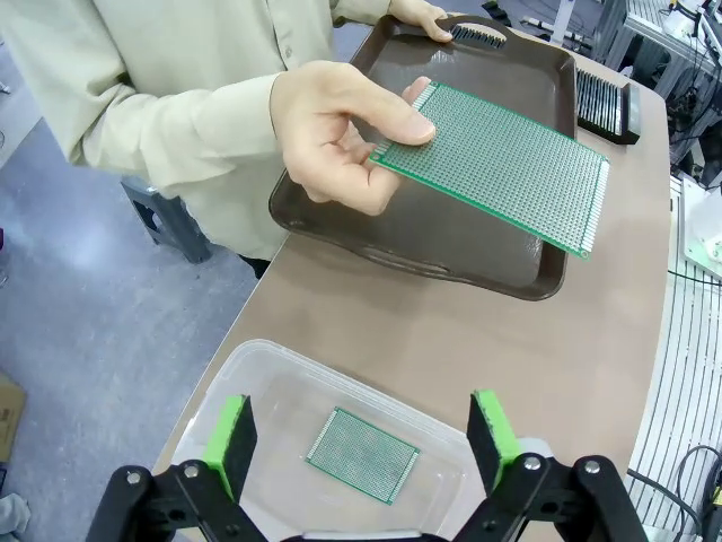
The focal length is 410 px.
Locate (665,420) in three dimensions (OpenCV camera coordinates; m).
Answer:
(0.568, 0.272, 0.579)

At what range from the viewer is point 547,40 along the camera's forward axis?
2.122m

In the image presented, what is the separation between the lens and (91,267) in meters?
1.572

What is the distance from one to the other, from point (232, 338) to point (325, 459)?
0.205 m

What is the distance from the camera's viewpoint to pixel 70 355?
1.408 metres

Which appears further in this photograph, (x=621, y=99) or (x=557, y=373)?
(x=621, y=99)

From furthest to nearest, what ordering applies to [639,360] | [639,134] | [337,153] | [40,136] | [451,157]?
1. [40,136]
2. [639,134]
3. [639,360]
4. [337,153]
5. [451,157]

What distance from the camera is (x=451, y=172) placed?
0.235 m

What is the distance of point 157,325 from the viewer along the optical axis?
1.457m

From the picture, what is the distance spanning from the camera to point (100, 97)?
1.137ft

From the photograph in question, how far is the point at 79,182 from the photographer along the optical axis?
1.786m

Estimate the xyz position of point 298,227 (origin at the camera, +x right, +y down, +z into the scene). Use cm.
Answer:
(-6.8, -5.1, 42.4)

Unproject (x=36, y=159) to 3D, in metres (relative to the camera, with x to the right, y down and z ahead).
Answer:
(-2.053, -0.730, 1.900)

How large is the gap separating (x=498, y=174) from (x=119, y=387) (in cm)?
160.8

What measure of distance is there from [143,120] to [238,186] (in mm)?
228

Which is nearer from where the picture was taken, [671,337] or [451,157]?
[451,157]

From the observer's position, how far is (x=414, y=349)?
1.712ft

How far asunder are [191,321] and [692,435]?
1.588 m

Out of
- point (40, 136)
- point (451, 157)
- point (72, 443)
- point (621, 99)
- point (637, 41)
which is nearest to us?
point (451, 157)

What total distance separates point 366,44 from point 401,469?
1.856 ft

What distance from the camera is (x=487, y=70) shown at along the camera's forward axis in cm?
50.0

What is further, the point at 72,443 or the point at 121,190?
the point at 121,190

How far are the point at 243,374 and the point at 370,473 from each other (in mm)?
195
